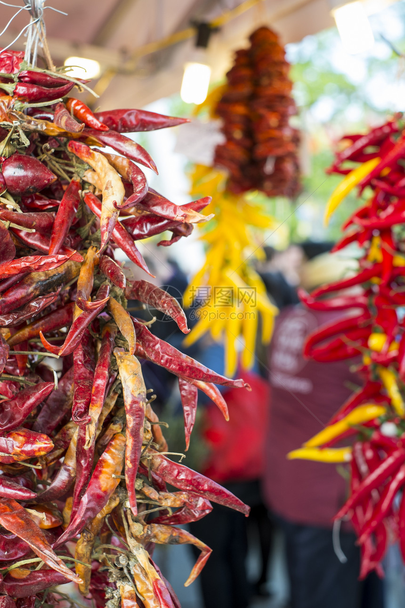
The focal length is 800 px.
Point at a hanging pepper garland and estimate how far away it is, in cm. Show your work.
Location: (237, 211)
Edges: (225, 372), (264, 29)
Apparent size = √((264 - 225)² + (372 - 29)²) = 345 px
True size ≈ 47.4 cm
Depth = focal length × true size / apparent size = 800 × 47.4 / 345 = 109.9 cm
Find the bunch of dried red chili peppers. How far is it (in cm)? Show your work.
Location: (259, 120)
Edges: (258, 29), (260, 190)
Apparent size = √((260 - 258)² + (190 - 29)²) = 161 px
True size ≈ 21.9 cm
Depth = focal length × true size / apparent size = 800 × 21.9 / 161 = 108.8 cm
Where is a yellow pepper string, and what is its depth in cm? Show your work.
Location: (230, 272)
Edges: (223, 172), (234, 371)
Apparent size = √((234 - 223)² + (371 - 172)²) = 199 px
True size ≈ 28.3 cm
Depth = focal length × true size / apparent size = 800 × 28.3 / 199 = 113.8 cm
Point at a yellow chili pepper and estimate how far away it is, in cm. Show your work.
Location: (346, 423)
Edges: (304, 446), (382, 406)
Apparent size = √((382 - 304)² + (446 - 406)²) = 88 px
True size ≈ 9.9 cm
Depth = focal length × true size / apparent size = 800 × 9.9 / 88 = 90.0 cm
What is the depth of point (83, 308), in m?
0.610
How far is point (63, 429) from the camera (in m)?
0.641
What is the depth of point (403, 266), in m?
0.868
